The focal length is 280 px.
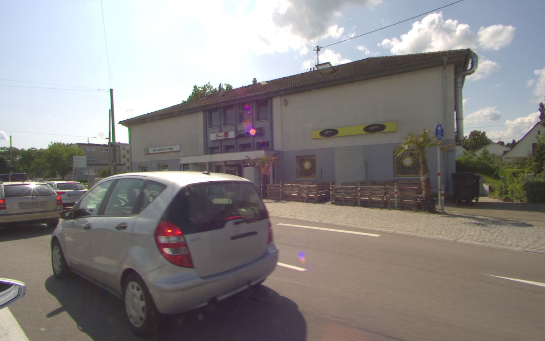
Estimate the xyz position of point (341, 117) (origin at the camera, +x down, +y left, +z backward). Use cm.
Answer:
(-340, -414, -1689)

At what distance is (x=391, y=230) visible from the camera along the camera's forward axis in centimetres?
787

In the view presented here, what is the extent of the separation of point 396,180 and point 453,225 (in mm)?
7574

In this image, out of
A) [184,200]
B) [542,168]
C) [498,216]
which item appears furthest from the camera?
[542,168]

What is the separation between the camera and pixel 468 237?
22.4 feet

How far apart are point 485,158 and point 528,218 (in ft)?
112

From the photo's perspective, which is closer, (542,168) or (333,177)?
(333,177)

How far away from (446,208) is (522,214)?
85.1 inches

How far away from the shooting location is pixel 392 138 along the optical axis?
1544 centimetres

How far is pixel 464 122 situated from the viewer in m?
14.3

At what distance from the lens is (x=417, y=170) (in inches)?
591

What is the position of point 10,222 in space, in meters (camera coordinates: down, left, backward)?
(1.23, 7.17, -7.60)

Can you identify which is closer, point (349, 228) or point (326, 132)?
point (349, 228)

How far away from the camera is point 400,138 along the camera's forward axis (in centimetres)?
1522

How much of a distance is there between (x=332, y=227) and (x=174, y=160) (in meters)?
19.6

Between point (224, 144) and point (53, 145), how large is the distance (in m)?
70.4

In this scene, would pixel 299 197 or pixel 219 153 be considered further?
pixel 219 153

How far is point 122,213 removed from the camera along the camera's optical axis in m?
3.47

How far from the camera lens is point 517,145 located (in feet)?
198

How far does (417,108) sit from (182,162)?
1611 cm

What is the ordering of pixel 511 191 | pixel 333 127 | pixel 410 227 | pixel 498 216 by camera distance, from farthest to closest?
1. pixel 511 191
2. pixel 333 127
3. pixel 498 216
4. pixel 410 227

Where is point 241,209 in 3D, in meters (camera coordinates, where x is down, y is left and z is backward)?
(0.45, 0.43, -3.83)

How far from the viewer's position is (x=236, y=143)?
2101 centimetres
